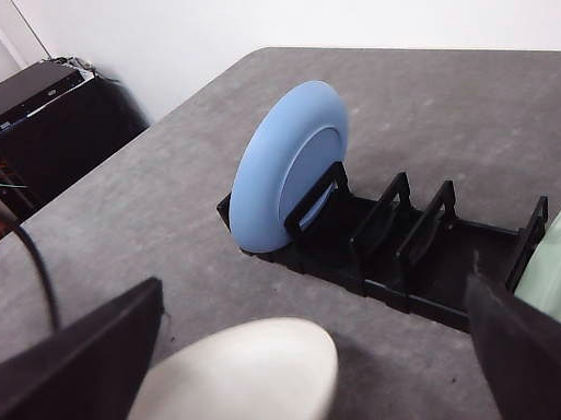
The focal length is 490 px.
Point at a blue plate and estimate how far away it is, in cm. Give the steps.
Pixel: (300, 137)
Opposite edges: (236, 241), (334, 91)
Span in pixels = √((334 - 236)² + (241 - 91)²) = 179 px
Real span ≈ 18.3 cm
Depth = focal length · real span / span in pixels = 490 · 18.3 / 179 = 50.1 cm
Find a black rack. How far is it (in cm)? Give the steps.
Pixel: (409, 257)
Opposite edges: (303, 199), (524, 270)
Span in pixels = √((524 - 303)² + (270 - 199)²) = 232 px
Real span ≈ 22.6 cm
Depth = focal length · real span / span in pixels = 490 · 22.6 / 232 = 47.7 cm
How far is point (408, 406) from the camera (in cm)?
40.0
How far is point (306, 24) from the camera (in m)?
1.007
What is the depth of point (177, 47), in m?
1.374
